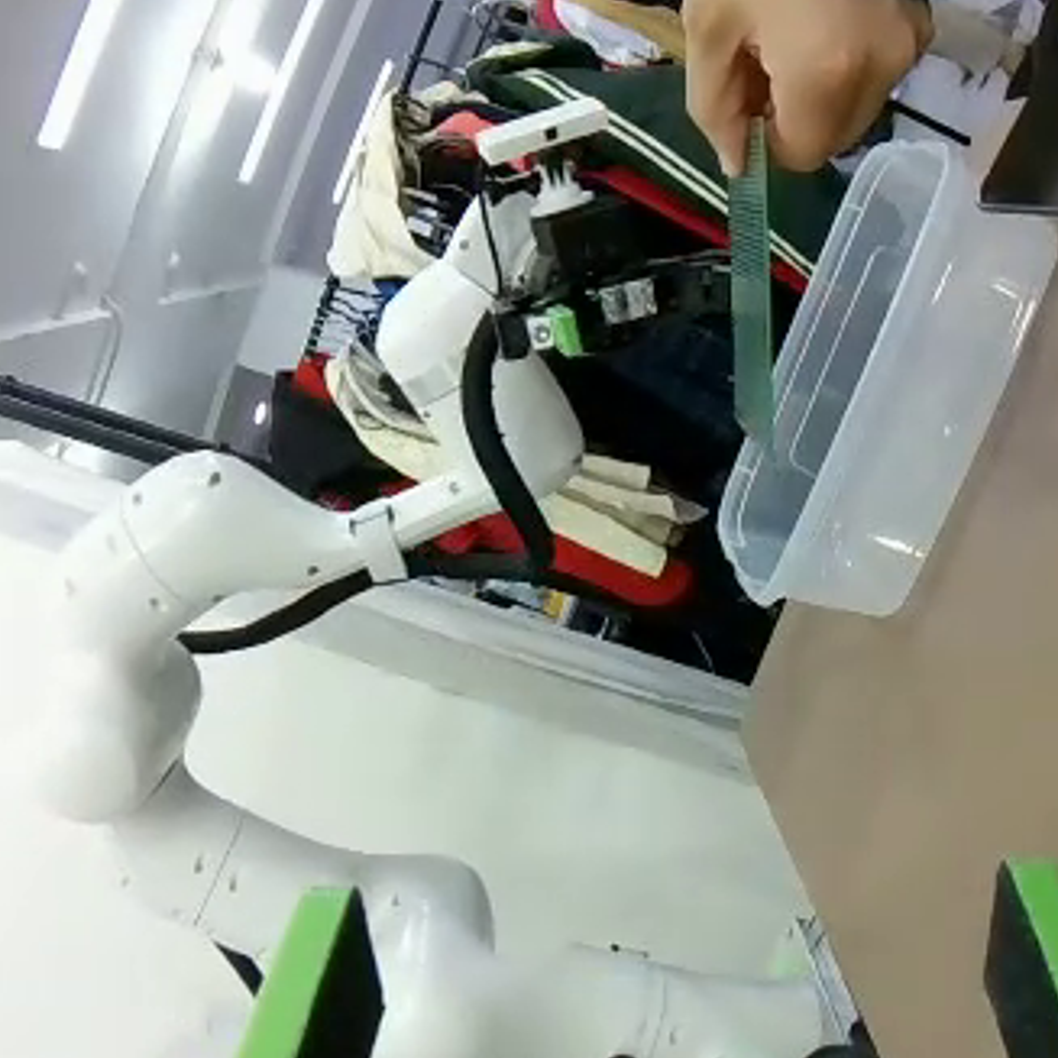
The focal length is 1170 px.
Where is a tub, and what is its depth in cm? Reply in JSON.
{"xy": [888, 383], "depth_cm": 70.6}
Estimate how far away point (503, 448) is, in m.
0.711
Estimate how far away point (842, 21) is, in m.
0.372
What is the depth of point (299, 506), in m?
0.819
